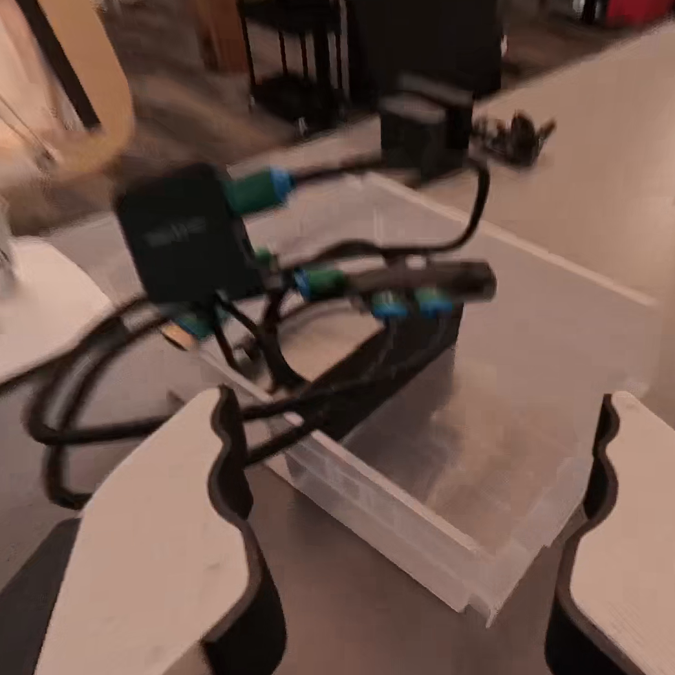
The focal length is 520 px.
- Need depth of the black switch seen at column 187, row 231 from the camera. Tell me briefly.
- I'd estimate 28 cm.
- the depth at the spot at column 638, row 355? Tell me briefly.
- I'd say 31 cm.
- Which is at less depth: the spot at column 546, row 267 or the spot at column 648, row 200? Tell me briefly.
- The spot at column 546, row 267 sits closer.
